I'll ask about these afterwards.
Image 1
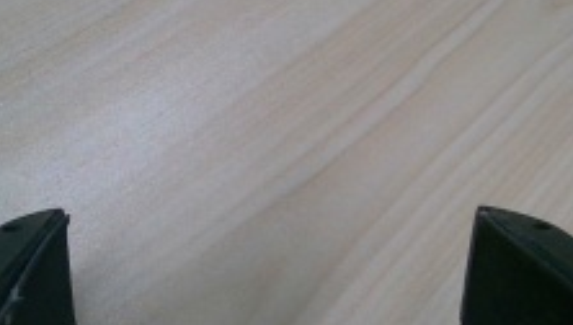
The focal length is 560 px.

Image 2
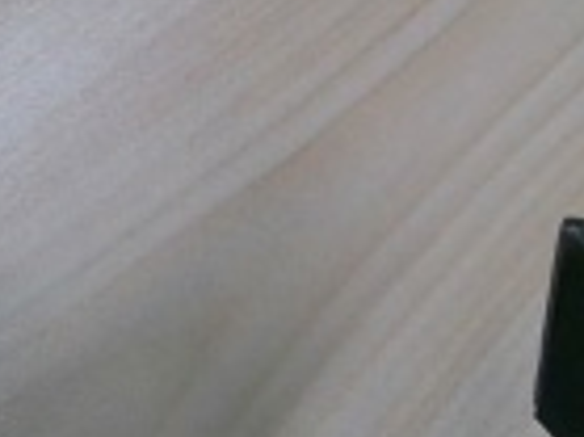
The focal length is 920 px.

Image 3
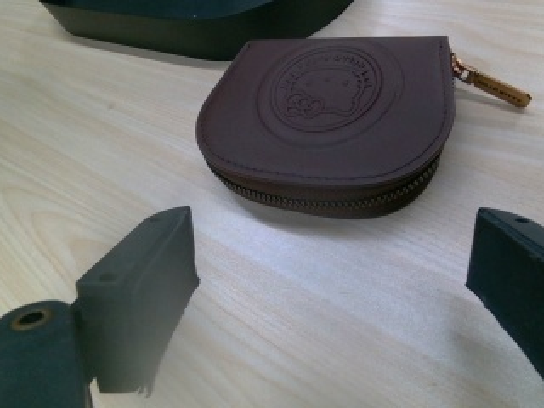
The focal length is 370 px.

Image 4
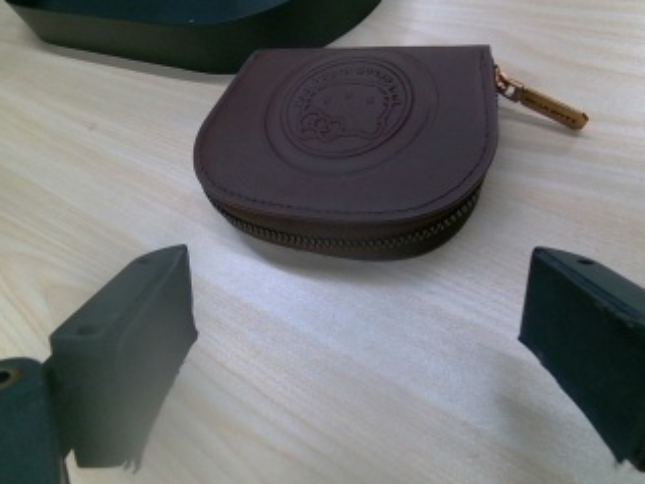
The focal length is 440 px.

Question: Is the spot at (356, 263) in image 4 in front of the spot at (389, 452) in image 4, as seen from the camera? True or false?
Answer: false

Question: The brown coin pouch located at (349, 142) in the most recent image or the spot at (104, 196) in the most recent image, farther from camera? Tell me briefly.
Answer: The spot at (104, 196) in the most recent image is farther.

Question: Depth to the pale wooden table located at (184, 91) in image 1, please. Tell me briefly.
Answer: Close to 5.5in.

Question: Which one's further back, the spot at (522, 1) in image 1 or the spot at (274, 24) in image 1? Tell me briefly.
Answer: The spot at (522, 1) in image 1, I'd say.

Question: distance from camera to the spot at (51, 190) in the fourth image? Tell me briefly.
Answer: It's 8.6in away.

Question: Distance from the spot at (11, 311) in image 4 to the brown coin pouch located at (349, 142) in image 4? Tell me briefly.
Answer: 6.3in

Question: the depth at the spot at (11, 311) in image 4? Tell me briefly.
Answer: Somewhere near 7.3in.

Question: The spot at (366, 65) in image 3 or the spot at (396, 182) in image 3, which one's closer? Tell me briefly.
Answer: Looks like the spot at (396, 182) in image 3.

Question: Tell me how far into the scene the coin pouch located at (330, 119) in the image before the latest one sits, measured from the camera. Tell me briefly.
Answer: About 5.8in from the camera.

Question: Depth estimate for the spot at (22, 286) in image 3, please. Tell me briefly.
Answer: The camera is 7.5in from the spot at (22, 286) in image 3.

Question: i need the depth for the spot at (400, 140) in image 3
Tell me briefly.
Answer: It's about 5.2in away.

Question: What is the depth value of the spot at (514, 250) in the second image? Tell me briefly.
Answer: I'd say 6.0in.

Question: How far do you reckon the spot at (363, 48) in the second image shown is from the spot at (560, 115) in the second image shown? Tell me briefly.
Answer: I get 1.5in.

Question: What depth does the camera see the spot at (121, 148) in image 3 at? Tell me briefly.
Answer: That's 8.7in.

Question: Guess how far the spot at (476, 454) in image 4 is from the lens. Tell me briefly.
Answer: I'd estimate 4.6in.

